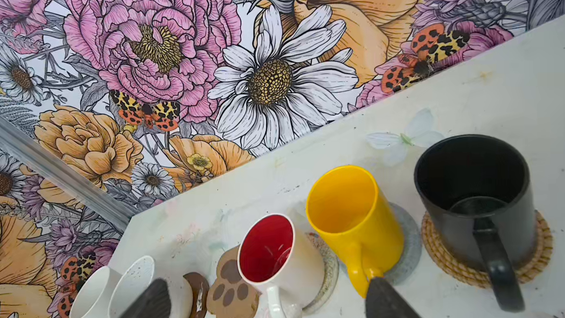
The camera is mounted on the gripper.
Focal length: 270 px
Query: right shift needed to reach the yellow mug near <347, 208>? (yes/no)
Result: yes
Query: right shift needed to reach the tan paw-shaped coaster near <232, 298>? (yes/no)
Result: no
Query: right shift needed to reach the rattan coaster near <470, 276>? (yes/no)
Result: yes
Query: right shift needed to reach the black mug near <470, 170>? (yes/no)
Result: yes
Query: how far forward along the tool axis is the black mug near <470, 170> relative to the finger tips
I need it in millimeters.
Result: 168
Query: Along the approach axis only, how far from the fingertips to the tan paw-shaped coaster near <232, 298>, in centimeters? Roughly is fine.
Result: 21
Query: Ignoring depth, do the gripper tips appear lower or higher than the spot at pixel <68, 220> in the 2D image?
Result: lower
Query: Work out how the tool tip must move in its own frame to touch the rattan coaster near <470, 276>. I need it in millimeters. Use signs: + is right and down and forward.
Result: [200, 147, 118]
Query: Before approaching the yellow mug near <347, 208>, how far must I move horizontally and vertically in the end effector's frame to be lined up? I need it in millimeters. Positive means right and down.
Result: [106, 148]
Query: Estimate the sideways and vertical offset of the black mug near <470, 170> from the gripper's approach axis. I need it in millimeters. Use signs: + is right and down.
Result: [207, 65]
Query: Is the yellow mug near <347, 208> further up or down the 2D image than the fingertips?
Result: up
